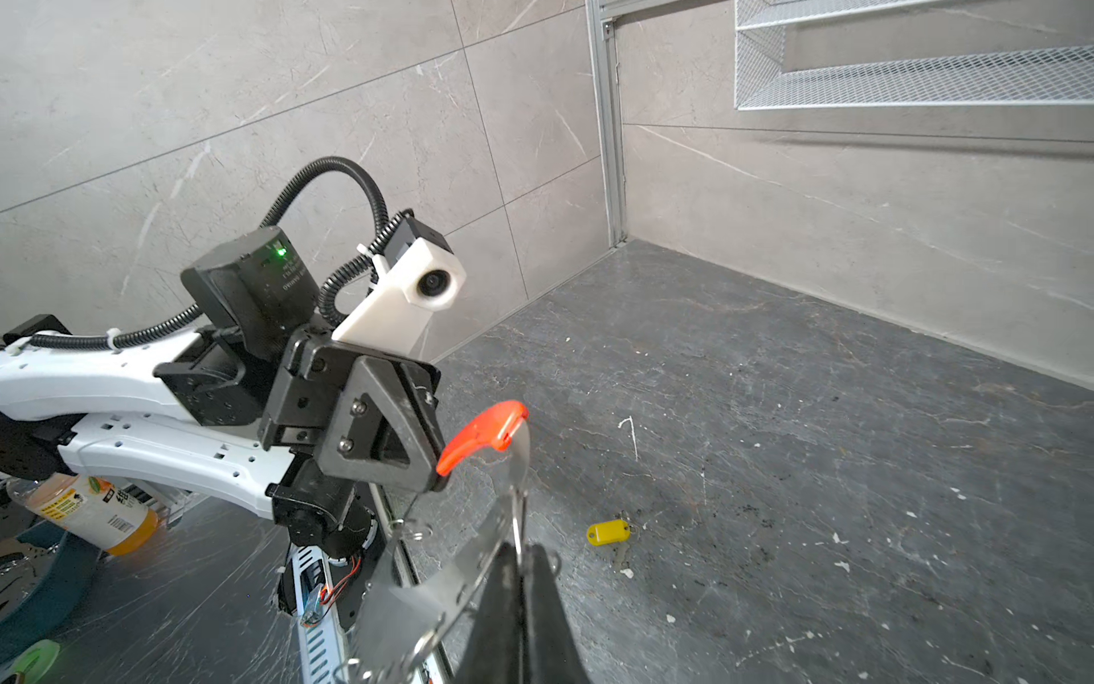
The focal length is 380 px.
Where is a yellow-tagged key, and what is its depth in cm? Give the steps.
Position in the image: (605, 533)
Edges: (587, 536), (629, 528)
Apparent size = √((629 − 587)² + (536 − 528)²) = 43 px
Physical size ≈ 4.7 cm
Depth = focal length × physical size / apparent size = 380 × 4.7 / 43 = 41.5 cm
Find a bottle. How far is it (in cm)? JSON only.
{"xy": [77, 502], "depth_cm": 52.8}
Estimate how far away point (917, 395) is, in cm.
46.3
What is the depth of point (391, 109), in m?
0.629
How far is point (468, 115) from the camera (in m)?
0.696
